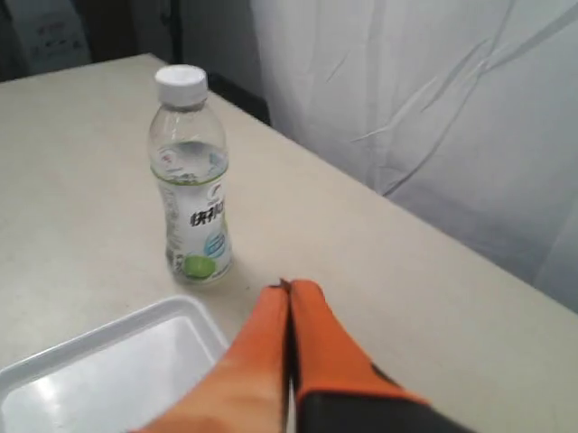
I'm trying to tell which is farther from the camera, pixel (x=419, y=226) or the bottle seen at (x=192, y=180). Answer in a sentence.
Pixel (x=419, y=226) is the more distant one.
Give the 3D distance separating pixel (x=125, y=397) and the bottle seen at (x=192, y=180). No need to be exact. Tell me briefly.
Straight line: 183mm.
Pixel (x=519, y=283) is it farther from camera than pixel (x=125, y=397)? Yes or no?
Yes
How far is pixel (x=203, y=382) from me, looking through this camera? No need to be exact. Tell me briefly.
75mm from the camera.
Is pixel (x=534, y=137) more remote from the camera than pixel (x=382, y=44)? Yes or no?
No
